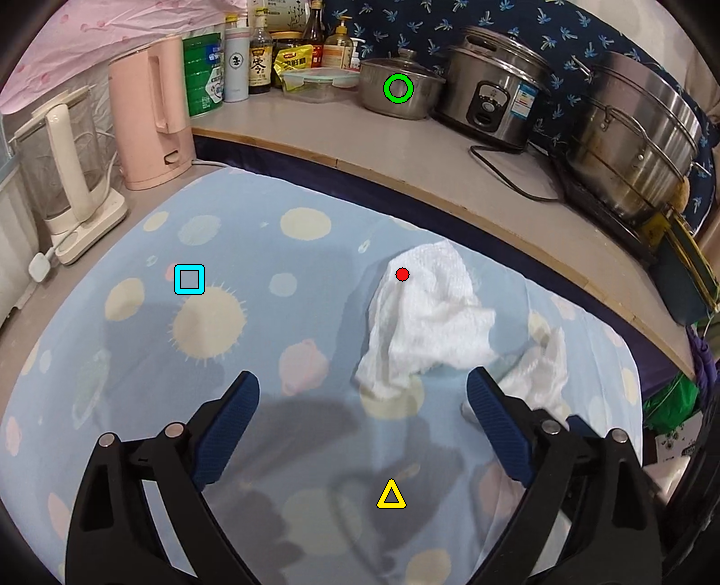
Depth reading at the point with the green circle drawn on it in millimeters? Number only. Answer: 434
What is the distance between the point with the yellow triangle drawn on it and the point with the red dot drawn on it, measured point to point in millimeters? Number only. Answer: 160
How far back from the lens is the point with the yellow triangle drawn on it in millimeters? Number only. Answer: 136
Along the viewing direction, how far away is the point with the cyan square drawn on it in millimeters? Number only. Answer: 205
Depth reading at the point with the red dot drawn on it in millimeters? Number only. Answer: 217
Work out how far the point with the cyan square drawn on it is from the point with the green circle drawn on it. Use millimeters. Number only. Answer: 504
